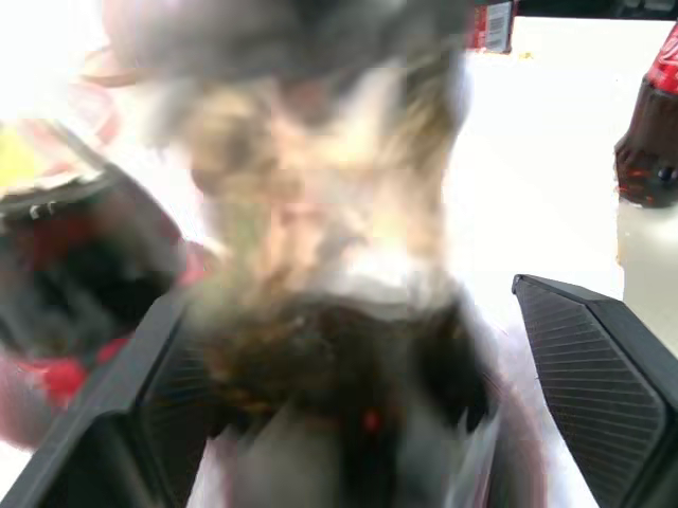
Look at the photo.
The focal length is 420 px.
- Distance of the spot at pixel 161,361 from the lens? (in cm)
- I'd estimate 6.5 cm.
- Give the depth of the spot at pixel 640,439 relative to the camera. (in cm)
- Looks like 6.0 cm.
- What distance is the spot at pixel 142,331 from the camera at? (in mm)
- Its depth is about 71 mm.
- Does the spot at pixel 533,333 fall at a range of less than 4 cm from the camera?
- no
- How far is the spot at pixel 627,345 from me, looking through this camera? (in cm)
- The depth is 6.5 cm.
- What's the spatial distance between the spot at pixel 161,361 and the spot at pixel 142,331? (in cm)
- That's roughly 0.9 cm.
